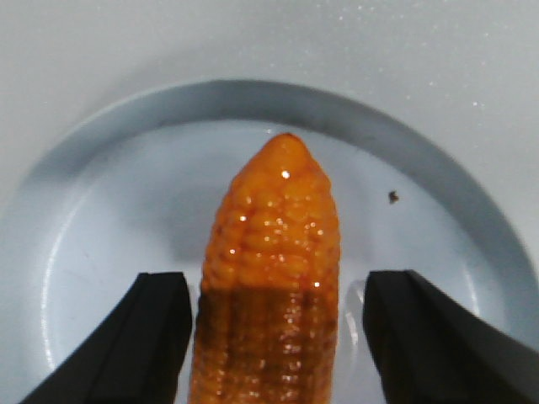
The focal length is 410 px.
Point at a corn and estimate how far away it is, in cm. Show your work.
Position in the image: (266, 336)
Endpoints: (203, 265), (337, 278)
Apparent size = √((337 − 203)² + (278 − 265)²) = 135 px
Physical size ≈ 3.7 cm
Distance = focal length × physical size / apparent size = 410 × 3.7 / 135 = 11.2 cm
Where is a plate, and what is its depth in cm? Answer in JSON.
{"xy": [120, 201], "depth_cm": 14.2}
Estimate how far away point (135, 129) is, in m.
0.138
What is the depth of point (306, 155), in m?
0.114
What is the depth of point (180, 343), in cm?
10.3
